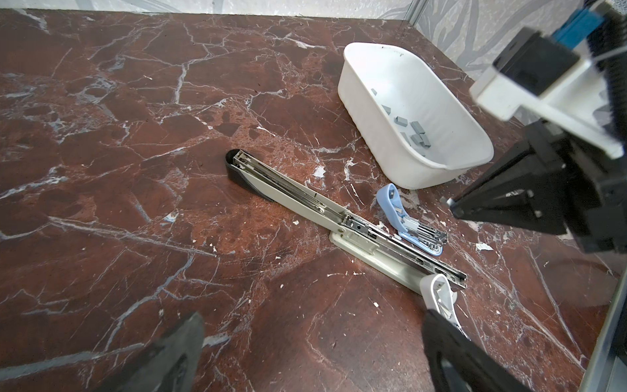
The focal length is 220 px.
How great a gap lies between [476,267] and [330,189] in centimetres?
20.9

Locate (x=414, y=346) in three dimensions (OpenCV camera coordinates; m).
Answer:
(0.099, 0.137, 0.218)

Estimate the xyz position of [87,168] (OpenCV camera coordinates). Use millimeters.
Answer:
(-223, -25, 219)

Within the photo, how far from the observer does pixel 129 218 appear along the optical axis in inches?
8.14

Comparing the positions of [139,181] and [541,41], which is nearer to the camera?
[541,41]

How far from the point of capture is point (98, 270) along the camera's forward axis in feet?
0.596

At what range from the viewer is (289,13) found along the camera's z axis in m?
0.510

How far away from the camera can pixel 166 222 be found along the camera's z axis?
21.4 centimetres

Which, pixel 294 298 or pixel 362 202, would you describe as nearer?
pixel 294 298

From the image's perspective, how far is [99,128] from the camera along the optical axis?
0.243 metres

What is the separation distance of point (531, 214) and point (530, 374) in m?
0.170

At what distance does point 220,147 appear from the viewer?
27.3 cm

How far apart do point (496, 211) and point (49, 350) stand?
368mm

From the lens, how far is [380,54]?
0.388m

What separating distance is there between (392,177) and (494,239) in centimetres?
17.3

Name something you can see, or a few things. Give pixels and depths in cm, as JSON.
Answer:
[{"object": "white oval plastic tub", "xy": [408, 171], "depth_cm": 28.2}, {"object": "long grey long-reach stapler", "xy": [305, 200], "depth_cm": 24.0}]

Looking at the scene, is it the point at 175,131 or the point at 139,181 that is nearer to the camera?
the point at 139,181

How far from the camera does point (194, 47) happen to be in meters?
0.353
